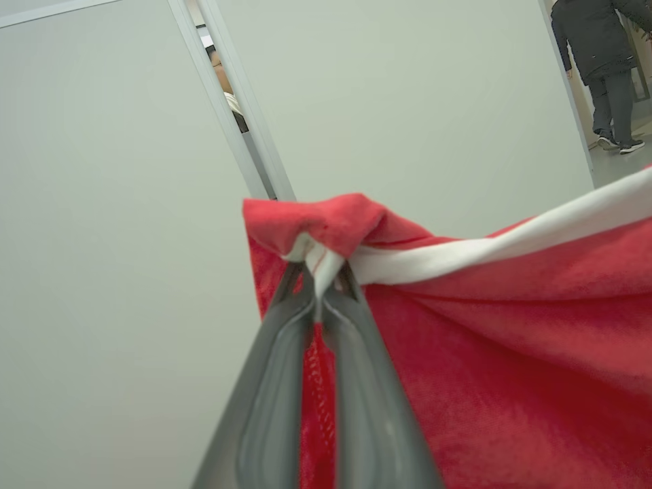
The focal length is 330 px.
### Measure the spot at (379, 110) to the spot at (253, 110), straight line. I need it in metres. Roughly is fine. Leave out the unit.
0.30

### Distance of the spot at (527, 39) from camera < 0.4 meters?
No

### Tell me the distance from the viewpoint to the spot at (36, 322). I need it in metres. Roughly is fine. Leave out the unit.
0.51

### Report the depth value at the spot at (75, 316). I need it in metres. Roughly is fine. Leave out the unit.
0.54

